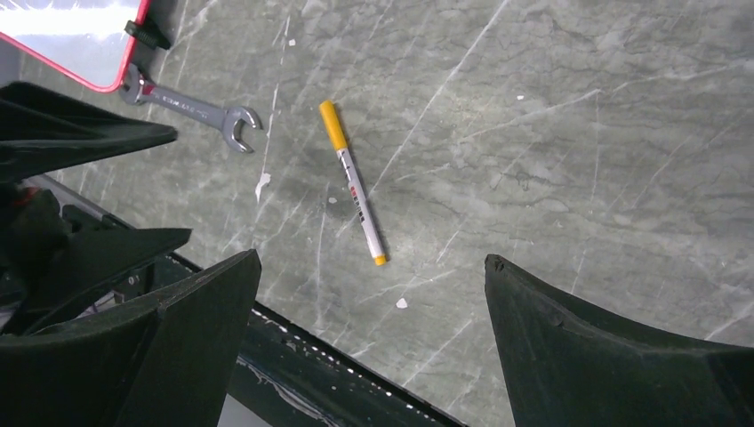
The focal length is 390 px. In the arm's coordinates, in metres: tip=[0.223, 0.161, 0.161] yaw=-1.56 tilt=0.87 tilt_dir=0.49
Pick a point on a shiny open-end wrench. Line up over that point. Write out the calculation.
Shiny open-end wrench: at (140, 91)
Going straight down, the gripper lands at: (476, 213)
Gap right in the picture ~ -0.383 m
Gap up in the picture ~ 0.119 m
Picture right, in the arm's axes = (cos(yaw), sin(yaw)) = (cos(-1.56), sin(-1.56)) = (0.011, -1.000)
Picture up, in the arm's axes = (-sin(yaw), cos(yaw)) = (1.000, 0.011)
Move = gap right * picture right + gap up * picture up = -0.383 * (0.011, -1.000) + 0.119 * (1.000, 0.011) = (0.115, 0.384) m
New position = tip + move = (0.223, 0.161) + (0.115, 0.384) = (0.338, 0.545) m
Distance to move = sqrt(0.115**2 + 0.384**2) = 0.401 m
Lined up before moving (within 0.02 m)? 0.401 >= 0.02, so no
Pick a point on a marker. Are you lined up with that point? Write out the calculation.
Marker: at (331, 120)
Going straight down, the gripper lands at: (476, 213)
Gap right in the picture ~ -0.120 m
Gap up in the picture ~ 0.072 m
Picture right, in the arm's axes = (cos(yaw), sin(yaw)) = (cos(-1.56), sin(-1.56)) = (0.011, -1.000)
Picture up, in the arm's axes = (-sin(yaw), cos(yaw)) = (1.000, 0.011)
Move = gap right * picture right + gap up * picture up = -0.120 * (0.011, -1.000) + 0.072 * (1.000, 0.011) = (0.071, 0.121) m
New position = tip + move = (0.223, 0.161) + (0.071, 0.121) = (0.294, 0.282) m
Distance to move = sqrt(0.071**2 + 0.121**2) = 0.140 m
Lined up (within 0.02 m)? 0.140 >= 0.02, so no
